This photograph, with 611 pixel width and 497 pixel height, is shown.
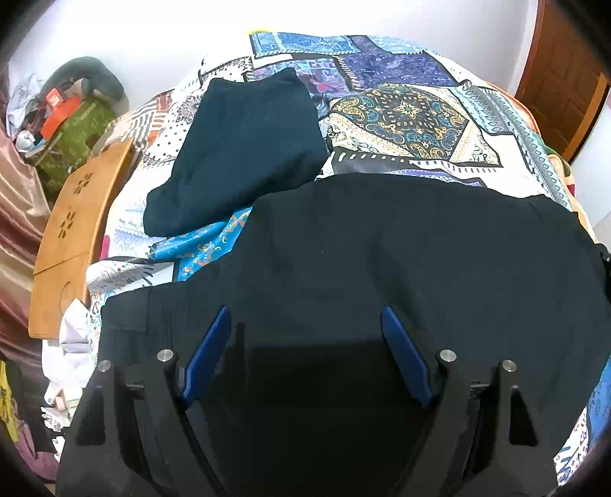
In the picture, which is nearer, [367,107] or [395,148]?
[395,148]

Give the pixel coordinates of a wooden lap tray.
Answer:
(76,237)

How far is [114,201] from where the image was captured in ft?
0.98

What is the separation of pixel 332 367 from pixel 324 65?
0.53 m

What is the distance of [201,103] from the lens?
34.2 cm

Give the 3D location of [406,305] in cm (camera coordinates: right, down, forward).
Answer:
(5.4, 3.2, 11.5)

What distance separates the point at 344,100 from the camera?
257 millimetres

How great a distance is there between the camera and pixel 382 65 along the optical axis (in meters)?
0.36

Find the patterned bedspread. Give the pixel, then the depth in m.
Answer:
(401, 115), 0.245 m

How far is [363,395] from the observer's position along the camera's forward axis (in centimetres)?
9.3

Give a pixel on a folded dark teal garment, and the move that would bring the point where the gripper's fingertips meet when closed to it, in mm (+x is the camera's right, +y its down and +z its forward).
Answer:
(244, 153), offset (-74, -148, 132)

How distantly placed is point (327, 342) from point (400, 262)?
0.06 m

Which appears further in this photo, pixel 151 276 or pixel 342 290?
pixel 151 276

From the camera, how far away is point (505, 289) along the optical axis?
0.10 m

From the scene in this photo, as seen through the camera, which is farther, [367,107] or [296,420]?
[367,107]

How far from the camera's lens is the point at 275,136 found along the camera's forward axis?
255mm

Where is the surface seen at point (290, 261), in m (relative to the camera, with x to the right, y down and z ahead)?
(-0.010, 0.009, 0.146)

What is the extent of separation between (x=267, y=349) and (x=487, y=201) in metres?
0.18

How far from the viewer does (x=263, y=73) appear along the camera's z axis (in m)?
0.39

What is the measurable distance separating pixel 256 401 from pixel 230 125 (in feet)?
1.16
